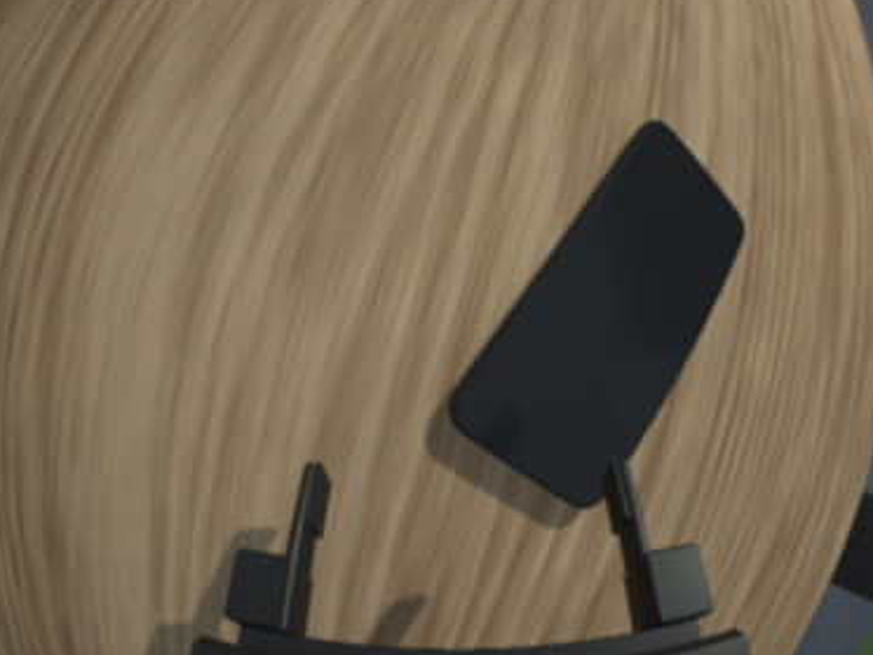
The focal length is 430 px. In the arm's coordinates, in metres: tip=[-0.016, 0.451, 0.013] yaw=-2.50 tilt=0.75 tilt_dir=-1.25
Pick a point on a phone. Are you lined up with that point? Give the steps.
Phone: at (604, 322)
Spot straight below the gripper: (440, 445)
Offset right in the image ≈ 0.061 m
Offset up in the image ≈ 0.042 m
Image right, in the arm's axes = (cos(yaw), sin(yaw)) = (cos(-2.50), sin(-2.50)) = (-0.801, -0.598)
Image up, in the arm's axes = (-sin(yaw), cos(yaw)) = (0.598, -0.801)
Move = offset right * image right + offset up * image up = 0.061 * (-0.801, -0.598) + 0.042 * (0.598, -0.801) = (-0.024, -0.070) m
Target = tip + move = (-0.016, 0.451) + (-0.024, -0.070) = (-0.040, 0.381) m
Length of the move = sqrt((-0.024)^2 + (-0.070)^2) = 0.074 m
Lined up (within 0.02 m)? 0.074 >= 0.02, so no
